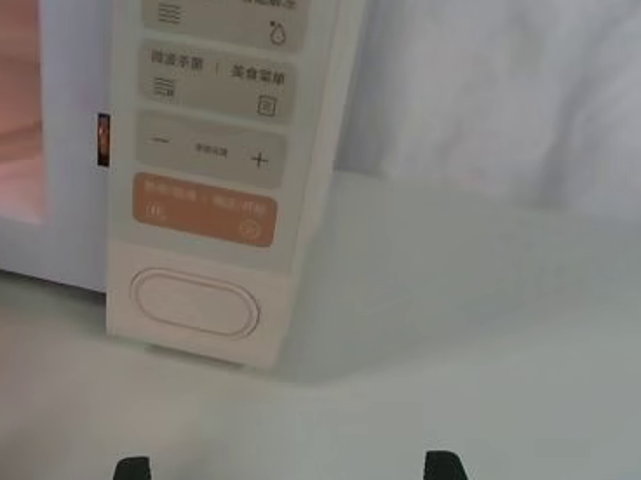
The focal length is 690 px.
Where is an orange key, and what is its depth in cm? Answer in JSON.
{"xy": [204, 213], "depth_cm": 27.4}
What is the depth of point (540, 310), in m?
0.407
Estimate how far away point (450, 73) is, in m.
0.563
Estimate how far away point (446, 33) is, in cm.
54.9
